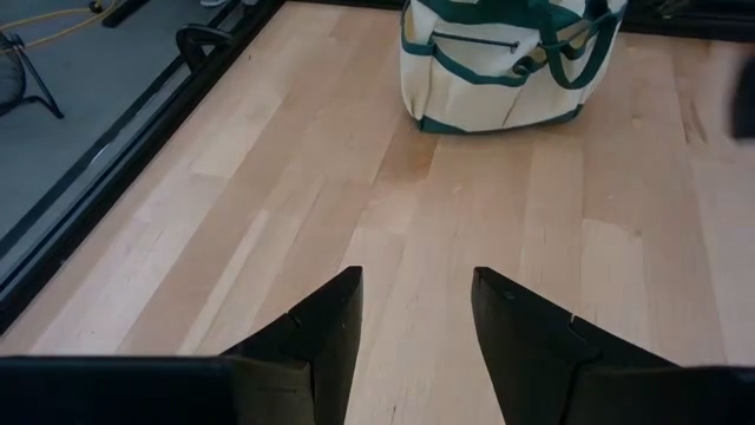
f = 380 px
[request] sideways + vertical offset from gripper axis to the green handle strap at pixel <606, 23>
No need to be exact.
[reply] 7 in right and 4 in up.
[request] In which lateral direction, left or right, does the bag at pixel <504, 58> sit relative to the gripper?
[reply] Right.
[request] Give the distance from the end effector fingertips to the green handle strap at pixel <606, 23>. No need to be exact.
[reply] Around 12 in.
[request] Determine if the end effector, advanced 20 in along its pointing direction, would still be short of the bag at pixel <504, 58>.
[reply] Nope.
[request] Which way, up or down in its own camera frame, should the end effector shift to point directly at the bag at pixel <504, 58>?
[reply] Up.
